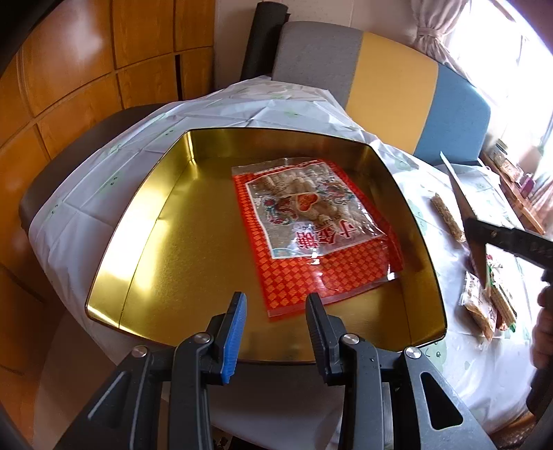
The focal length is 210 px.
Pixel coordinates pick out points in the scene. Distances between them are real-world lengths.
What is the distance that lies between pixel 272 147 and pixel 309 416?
316mm

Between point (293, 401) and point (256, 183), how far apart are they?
0.24 meters

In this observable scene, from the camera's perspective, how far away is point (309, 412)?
0.406ft

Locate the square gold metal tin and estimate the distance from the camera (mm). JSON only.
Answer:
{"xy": [166, 249], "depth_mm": 198}

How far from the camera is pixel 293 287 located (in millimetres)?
163

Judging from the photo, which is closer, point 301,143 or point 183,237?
point 183,237

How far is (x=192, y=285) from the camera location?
0.588ft

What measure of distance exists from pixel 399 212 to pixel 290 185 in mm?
130

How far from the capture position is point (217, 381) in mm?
65

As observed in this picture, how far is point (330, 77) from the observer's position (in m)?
0.70

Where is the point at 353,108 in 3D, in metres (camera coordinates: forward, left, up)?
(0.765, -0.350, 0.590)

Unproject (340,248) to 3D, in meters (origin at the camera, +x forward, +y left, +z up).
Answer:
(0.191, -0.062, -0.006)

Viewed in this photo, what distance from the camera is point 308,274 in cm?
17.1

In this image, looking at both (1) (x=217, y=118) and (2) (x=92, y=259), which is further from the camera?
(1) (x=217, y=118)

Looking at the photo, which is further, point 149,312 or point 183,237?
point 183,237

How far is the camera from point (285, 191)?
0.24 metres

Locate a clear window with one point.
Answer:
[311, 225]

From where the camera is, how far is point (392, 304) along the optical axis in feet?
0.58

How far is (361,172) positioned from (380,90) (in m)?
0.74
